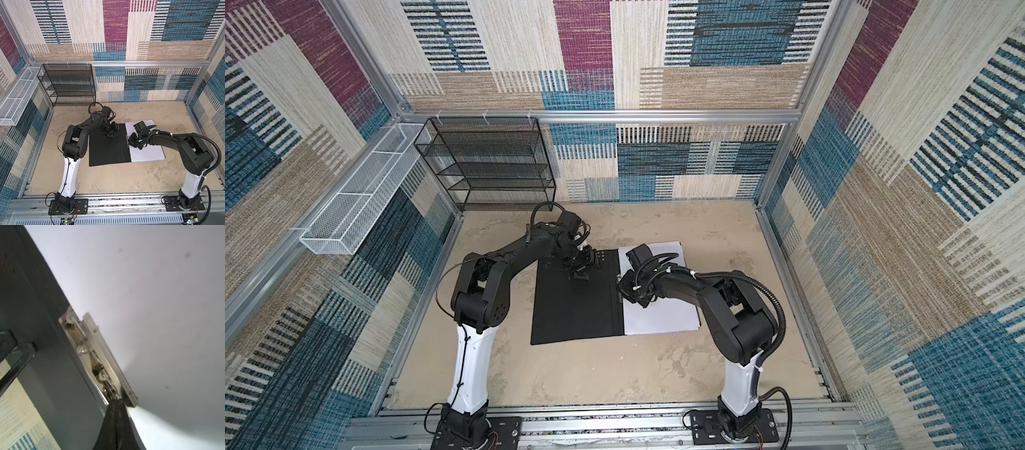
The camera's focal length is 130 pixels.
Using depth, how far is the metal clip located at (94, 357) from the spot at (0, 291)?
15.2 cm.

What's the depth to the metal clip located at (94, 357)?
9.9 cm.

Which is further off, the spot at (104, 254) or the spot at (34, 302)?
The spot at (34, 302).

